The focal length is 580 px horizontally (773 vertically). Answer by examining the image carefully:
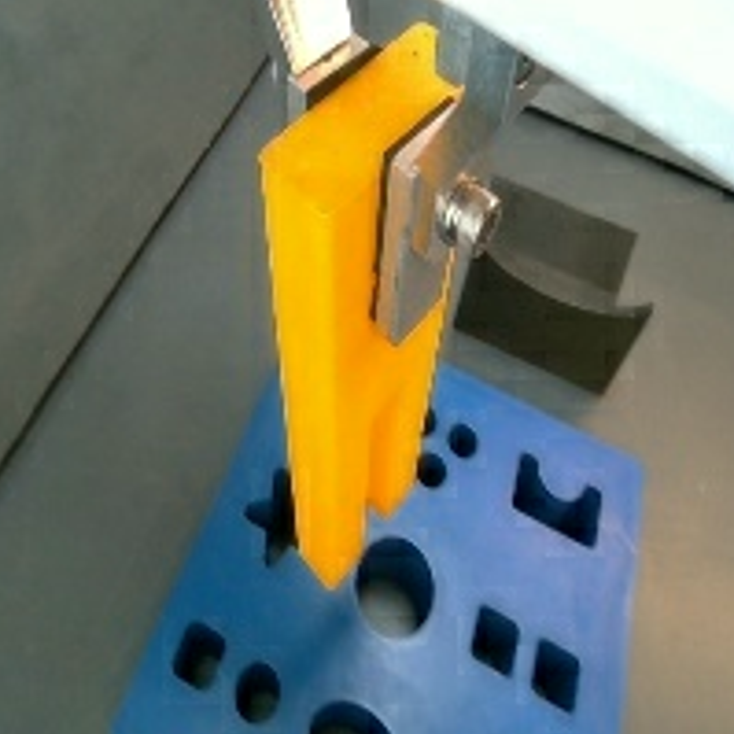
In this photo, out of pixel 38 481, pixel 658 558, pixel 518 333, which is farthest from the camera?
pixel 518 333

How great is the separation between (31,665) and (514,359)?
14.11 inches

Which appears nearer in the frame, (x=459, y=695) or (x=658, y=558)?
(x=459, y=695)

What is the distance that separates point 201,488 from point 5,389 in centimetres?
13.7

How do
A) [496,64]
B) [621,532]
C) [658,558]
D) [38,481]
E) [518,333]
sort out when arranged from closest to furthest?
[496,64] → [621,532] → [38,481] → [658,558] → [518,333]

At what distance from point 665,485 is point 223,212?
0.374 m

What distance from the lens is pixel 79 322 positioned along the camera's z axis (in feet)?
1.334

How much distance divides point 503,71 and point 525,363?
359 millimetres

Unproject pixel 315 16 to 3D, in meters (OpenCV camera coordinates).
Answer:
(-0.011, -0.058, 0.127)

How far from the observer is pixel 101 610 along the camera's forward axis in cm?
33.2

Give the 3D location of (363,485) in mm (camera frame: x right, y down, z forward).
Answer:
(-2, 30, 199)

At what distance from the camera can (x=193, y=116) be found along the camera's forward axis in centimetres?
50.0

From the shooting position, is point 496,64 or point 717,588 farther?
point 717,588

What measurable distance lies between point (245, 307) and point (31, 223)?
0.506 feet

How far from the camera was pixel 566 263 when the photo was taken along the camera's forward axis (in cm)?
48.4

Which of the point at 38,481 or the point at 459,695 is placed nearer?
the point at 459,695

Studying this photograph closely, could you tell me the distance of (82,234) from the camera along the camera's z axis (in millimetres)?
410

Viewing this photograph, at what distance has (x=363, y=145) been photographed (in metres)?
0.123

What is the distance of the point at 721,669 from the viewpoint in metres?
0.359

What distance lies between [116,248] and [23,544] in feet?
0.581

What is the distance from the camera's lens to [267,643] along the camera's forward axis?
0.288 metres

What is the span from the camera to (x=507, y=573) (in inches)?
12.57

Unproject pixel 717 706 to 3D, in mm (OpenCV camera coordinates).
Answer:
(206, 150, 349)
